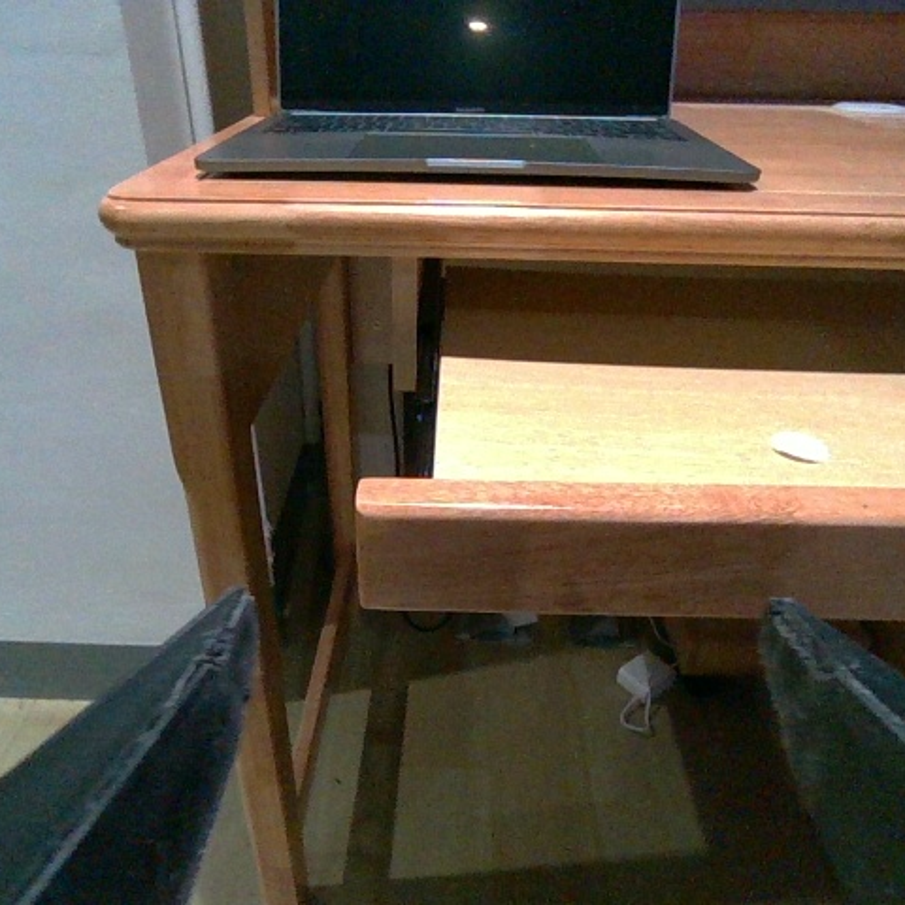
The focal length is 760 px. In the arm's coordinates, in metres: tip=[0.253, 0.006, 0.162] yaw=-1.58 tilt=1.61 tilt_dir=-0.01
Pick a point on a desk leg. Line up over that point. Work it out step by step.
Desk leg: at (223, 315)
Going straight down, the gripper lands: below the picture
Error right in the picture: about -0.127 m
Error up in the picture: about 0.333 m
Picture right, in the arm's axes = (cos(yaw), sin(yaw)) = (cos(-1.58), sin(-1.58)) = (-0.009, -1.000)
Picture up, in the arm's axes = (-sin(yaw), cos(yaw)) = (1.000, -0.009)
Move = error right * picture right + error up * picture up = -0.127 * (-0.009, -1.000) + 0.333 * (1.000, -0.009) = (0.334, 0.124) m
Target = tip + move = (0.253, 0.006) + (0.334, 0.124) = (0.587, 0.130) m
Length of the move = sqrt(0.334^2 + 0.124^2) = 0.356 m
Already lined up (within 0.02 m)? 0.356 >= 0.02, so no
